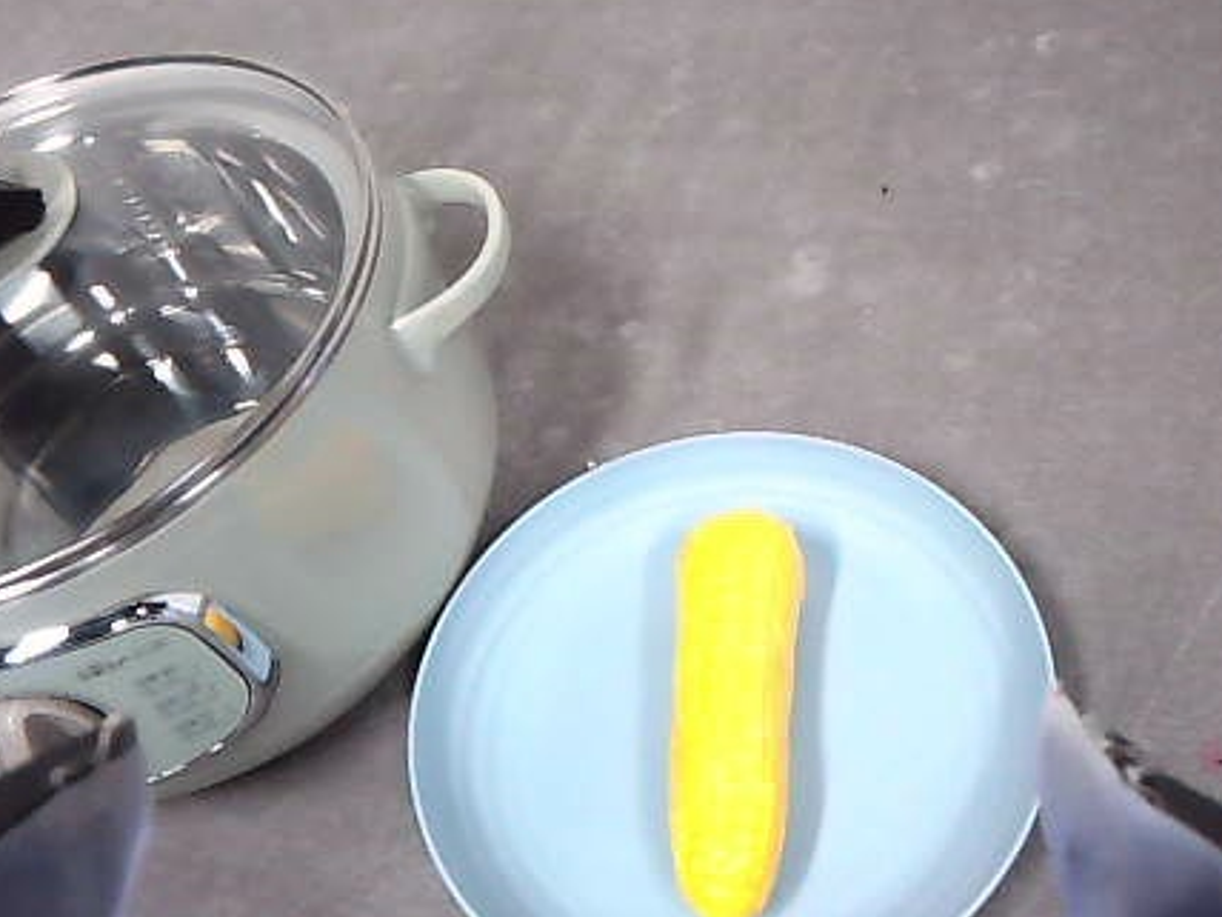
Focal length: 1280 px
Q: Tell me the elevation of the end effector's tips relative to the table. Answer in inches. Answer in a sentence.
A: I'd estimate 10.1in.
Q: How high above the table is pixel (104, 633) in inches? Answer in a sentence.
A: Its height is 4.5in.
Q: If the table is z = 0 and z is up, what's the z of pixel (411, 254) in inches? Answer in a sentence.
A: It's 4.8in up.
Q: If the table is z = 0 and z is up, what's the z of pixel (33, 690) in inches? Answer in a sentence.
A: Its height is 4.1in.
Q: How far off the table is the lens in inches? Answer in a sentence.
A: It's 14.8in up.
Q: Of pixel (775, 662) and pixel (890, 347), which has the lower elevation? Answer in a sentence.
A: Pixel (890, 347) is lower.
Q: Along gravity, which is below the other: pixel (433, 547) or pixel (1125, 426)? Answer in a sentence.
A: It's pixel (1125, 426).
